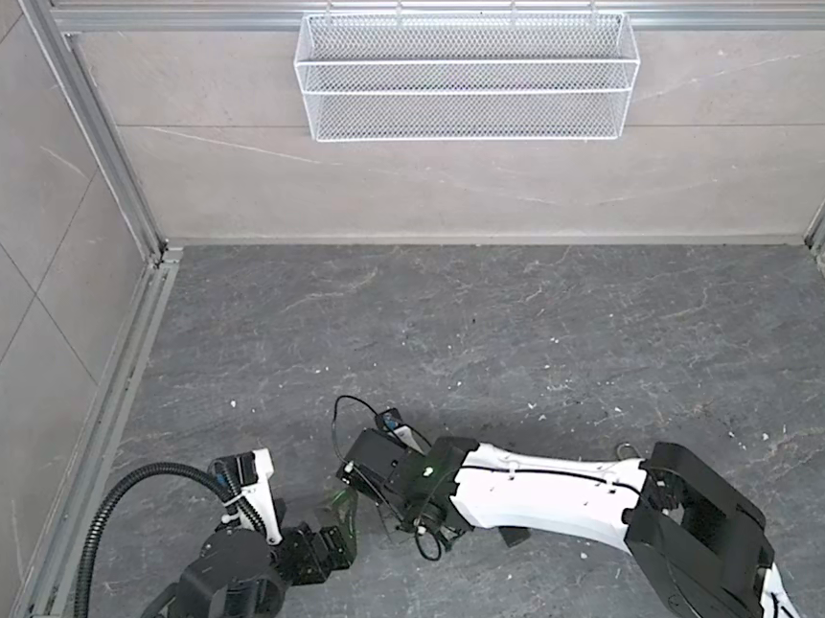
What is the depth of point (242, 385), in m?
1.04
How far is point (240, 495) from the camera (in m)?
0.64
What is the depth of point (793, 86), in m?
1.05
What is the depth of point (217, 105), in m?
1.06
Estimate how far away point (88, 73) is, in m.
1.00
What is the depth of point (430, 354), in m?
1.08
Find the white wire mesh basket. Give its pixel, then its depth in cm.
(365, 86), 102.3 cm
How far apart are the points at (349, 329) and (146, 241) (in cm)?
42.2
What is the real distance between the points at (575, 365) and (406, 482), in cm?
44.4
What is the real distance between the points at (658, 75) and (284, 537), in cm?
80.8
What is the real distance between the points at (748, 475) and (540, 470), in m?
0.50
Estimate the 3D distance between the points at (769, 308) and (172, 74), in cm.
100.0
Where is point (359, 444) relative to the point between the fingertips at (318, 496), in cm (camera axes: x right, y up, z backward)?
5.3, 7.0, 5.8
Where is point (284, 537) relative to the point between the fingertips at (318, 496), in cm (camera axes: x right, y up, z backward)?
-1.2, -0.9, 10.7
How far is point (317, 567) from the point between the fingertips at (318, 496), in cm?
11.1
